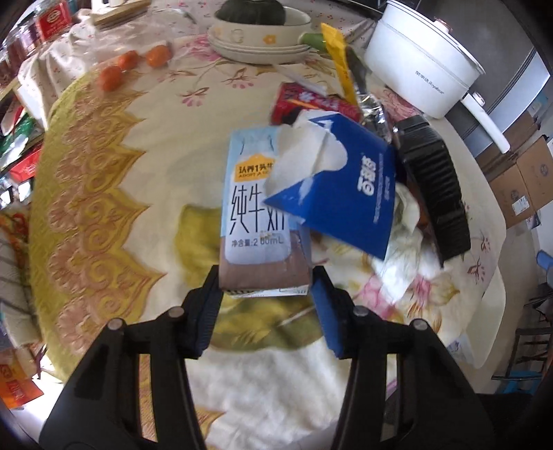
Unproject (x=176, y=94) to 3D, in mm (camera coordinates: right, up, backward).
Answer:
(-112, 152, -213)

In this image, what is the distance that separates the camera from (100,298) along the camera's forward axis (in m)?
0.124

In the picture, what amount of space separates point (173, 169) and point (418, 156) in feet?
0.629

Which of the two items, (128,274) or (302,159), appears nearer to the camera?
(302,159)

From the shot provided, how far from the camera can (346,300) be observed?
0.270 feet

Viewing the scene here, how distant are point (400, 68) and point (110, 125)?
1.444ft

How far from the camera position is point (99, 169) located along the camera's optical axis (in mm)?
163

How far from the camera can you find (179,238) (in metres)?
0.154

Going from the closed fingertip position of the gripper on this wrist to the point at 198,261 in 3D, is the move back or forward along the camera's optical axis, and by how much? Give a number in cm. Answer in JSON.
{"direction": "forward", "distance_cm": 2.0}

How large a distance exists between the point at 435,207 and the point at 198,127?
8.70 inches

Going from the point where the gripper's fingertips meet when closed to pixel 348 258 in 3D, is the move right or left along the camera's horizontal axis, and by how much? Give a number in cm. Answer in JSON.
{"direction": "right", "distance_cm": 7.0}

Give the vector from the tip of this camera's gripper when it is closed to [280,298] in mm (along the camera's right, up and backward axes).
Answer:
(10, -25, -19)

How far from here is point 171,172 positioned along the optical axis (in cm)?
17.4

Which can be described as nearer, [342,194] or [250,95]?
[342,194]

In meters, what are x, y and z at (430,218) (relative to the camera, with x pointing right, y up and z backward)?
(0.113, 0.000, -0.115)

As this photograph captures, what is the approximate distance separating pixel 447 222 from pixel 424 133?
6.6 cm

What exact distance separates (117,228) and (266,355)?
157 millimetres

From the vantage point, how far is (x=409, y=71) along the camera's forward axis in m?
0.229

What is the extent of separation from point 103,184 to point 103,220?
39 mm

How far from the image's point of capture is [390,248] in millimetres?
131

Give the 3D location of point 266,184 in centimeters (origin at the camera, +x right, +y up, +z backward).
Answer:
(0.0, 1.6, -10.4)

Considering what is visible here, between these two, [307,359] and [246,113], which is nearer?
[307,359]

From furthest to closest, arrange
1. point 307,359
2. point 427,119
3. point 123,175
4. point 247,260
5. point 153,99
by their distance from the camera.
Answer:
1. point 427,119
2. point 153,99
3. point 123,175
4. point 307,359
5. point 247,260

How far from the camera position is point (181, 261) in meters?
0.149

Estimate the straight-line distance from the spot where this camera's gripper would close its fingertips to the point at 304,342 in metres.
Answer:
0.066

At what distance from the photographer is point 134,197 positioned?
0.525 feet

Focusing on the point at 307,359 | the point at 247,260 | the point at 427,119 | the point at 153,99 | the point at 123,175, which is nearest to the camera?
the point at 247,260
